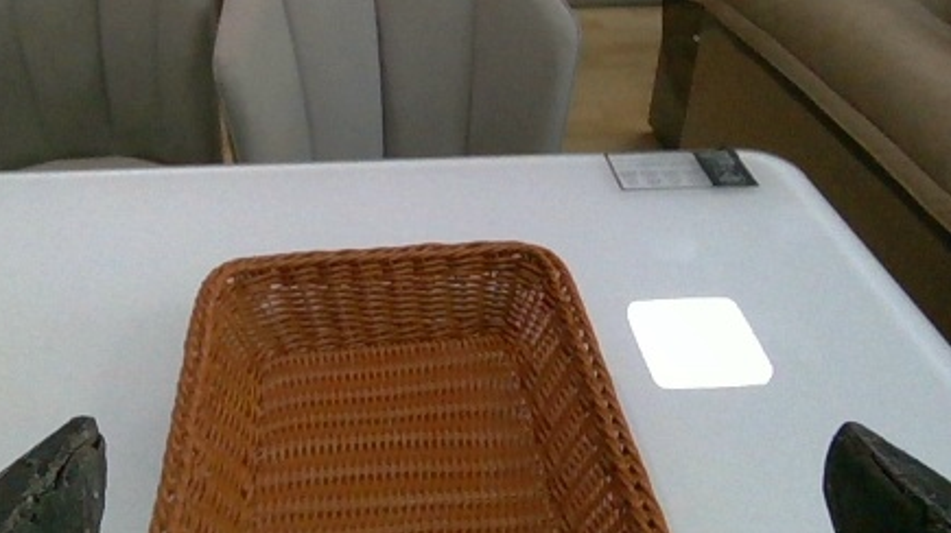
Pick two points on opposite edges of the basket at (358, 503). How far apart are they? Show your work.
Physical size ≈ 24.3 cm
Edges: (156, 503), (656, 503)
Apparent size = 656 − 156 = 500 px
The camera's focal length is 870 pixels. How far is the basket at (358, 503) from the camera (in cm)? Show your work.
Depth = focal length × physical size ÷ apparent size = 870 × 24.3 ÷ 500 = 42.3 cm
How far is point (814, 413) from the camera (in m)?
0.579
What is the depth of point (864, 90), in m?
1.183
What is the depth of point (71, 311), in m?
0.675
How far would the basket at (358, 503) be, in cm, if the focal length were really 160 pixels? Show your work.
Depth = focal length × physical size ÷ apparent size = 160 × 24.3 ÷ 500 = 7.8 cm
